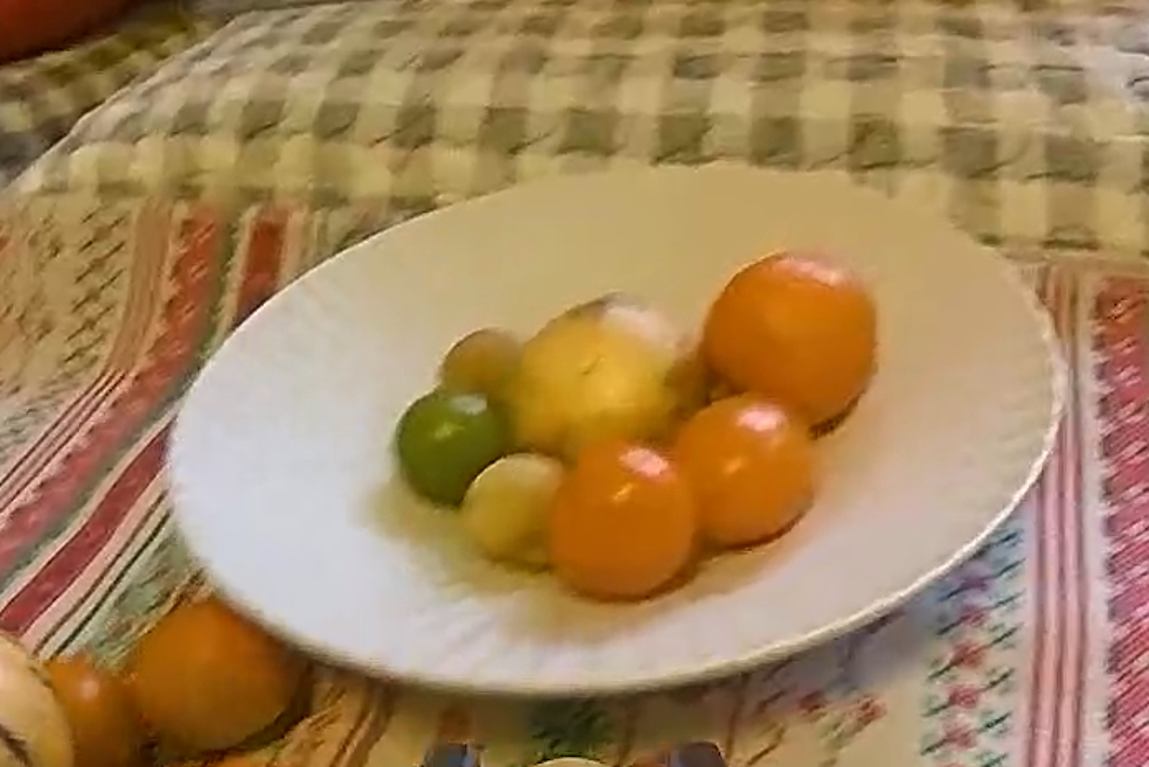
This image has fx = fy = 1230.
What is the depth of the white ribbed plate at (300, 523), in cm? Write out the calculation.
Real span ≈ 20.8 cm
Edge pixels: (171, 470), (1061, 393)
Span in the image = √((1061 - 171)² + (470 - 393)²) = 893 px
Depth = focal length × real span / span in the image = 1230 × 20.8 / 893 = 28.6 cm
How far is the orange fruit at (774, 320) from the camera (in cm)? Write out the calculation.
Real span ≈ 4.1 cm
Edge pixels: (719, 295), (873, 367)
Span in the image = √((873 - 719)² + (367 - 295)²) = 170 px
Depth = focal length × real span / span in the image = 1230 × 4.1 / 170 = 29.7 cm
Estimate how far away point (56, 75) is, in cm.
56.2
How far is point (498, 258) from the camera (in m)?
0.367
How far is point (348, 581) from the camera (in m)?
0.262
